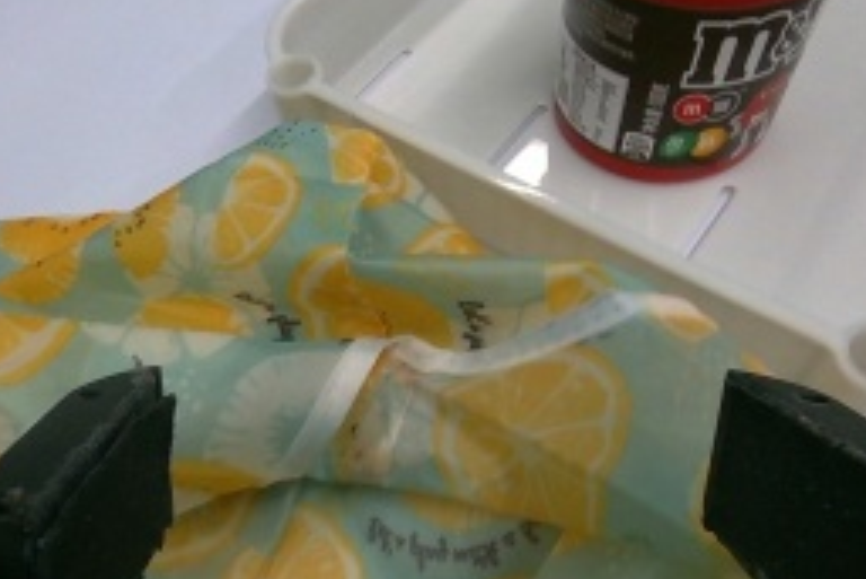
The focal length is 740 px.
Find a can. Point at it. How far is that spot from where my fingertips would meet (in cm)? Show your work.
Where the fingertips would meet: at (438, 414), depth ≈ 11.4 cm
Can: at (688, 28), depth ≈ 17.1 cm
Ahead = object depth - fingertip depth = 17.1 - 11.4 = 5.7 cm
Right of the fingertips ≈ 6.3 cm
Down from the fingertips ≈ -8.6 cm
Straight-line distance = sqrt(ahead^2 + right^2 + down^2) = sqrt(5.7^2 + 6.3^2 + (-8.6)^2) = 12.1 cm
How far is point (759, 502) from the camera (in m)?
0.09
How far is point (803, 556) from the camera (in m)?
0.08
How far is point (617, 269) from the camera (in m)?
0.16
